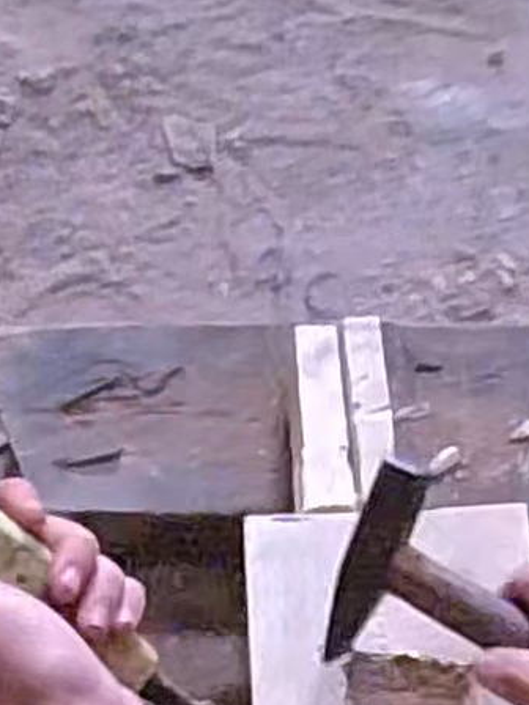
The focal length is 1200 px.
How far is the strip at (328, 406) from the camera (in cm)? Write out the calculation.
Endpoints: (321, 324), (325, 511)
Physical size ≈ 9.4 cm
Size in the image = √((325 - 321)² + (511 - 324)²) = 187 px
Depth = focal length × physical size / size in the image = 1200 × 9.4 / 187 = 60.3 cm
